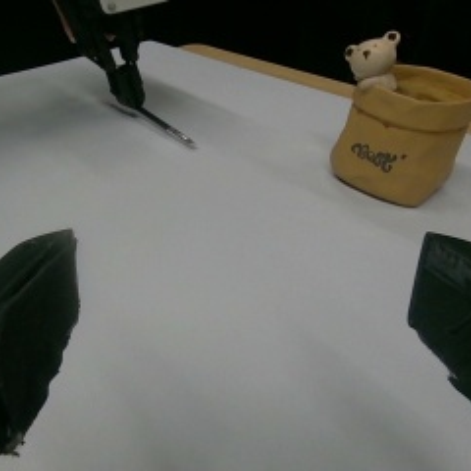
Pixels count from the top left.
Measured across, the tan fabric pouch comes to 7.4 centimetres.
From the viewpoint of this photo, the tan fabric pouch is 27.3 centimetres away.
